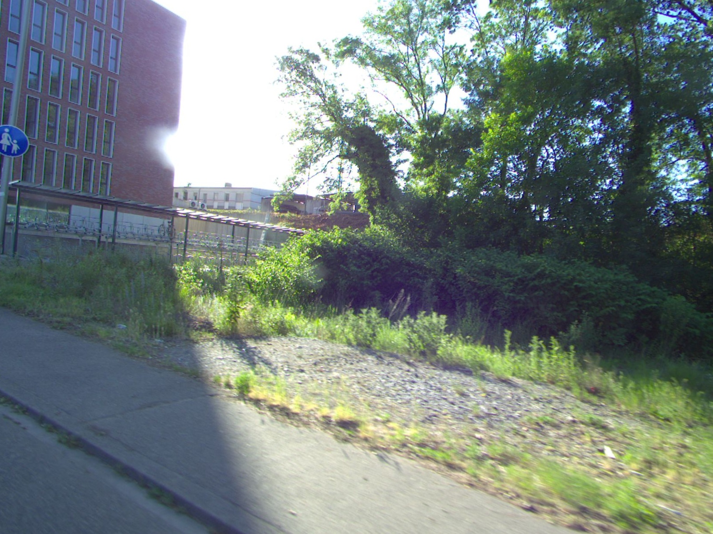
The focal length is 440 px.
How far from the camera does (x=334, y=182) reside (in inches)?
1145

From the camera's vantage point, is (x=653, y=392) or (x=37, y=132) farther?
(x=37, y=132)

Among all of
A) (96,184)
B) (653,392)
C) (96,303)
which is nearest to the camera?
(653,392)

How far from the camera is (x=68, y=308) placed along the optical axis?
828 cm

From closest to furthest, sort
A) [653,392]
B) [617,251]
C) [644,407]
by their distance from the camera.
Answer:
[644,407] → [653,392] → [617,251]

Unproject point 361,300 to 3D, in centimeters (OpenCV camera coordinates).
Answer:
(24, 162, 2220)

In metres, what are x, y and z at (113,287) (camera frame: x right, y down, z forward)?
(-5.92, 0.48, 10.81)

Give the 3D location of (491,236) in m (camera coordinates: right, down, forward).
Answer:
(6.73, -1.44, 21.79)

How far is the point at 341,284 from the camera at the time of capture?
851 inches

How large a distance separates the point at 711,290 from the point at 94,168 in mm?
42710

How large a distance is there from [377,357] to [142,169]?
39.0 meters

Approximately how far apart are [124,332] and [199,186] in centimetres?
6474

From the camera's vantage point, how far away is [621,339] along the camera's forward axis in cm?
1476

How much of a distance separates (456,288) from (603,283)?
5.55 meters

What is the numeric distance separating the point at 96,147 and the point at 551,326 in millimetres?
37581

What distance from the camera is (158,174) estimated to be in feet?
137

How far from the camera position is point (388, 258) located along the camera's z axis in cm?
2076

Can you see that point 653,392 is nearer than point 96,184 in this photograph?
Yes

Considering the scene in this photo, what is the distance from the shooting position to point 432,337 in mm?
9062

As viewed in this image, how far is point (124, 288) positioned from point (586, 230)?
1712cm

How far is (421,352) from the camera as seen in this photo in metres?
8.94

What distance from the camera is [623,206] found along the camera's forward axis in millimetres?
20619

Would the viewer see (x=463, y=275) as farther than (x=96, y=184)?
No
